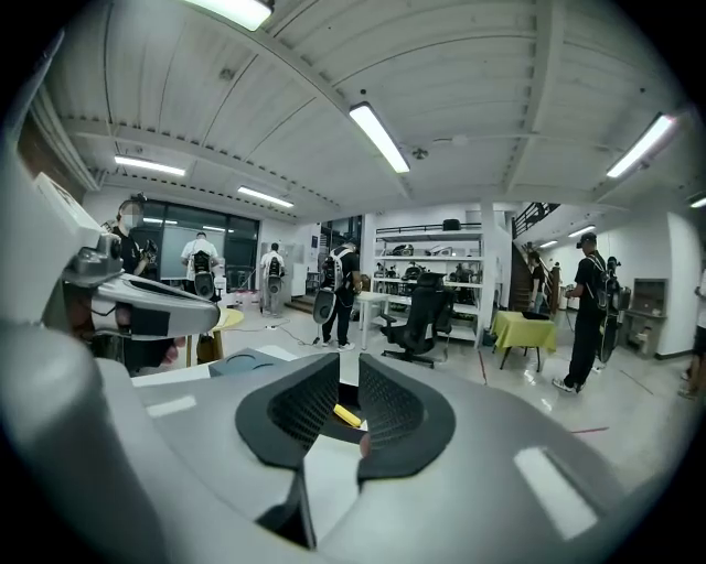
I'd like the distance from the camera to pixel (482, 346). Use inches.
Estimated at 86.4 inches.

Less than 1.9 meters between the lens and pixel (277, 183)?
Nope

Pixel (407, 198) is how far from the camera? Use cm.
310.4 centimeters.

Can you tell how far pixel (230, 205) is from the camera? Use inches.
Roughly 144.0 inches.

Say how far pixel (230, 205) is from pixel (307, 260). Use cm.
Around 288.2 centimeters, point to point.

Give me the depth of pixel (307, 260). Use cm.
About 554.8 centimeters.

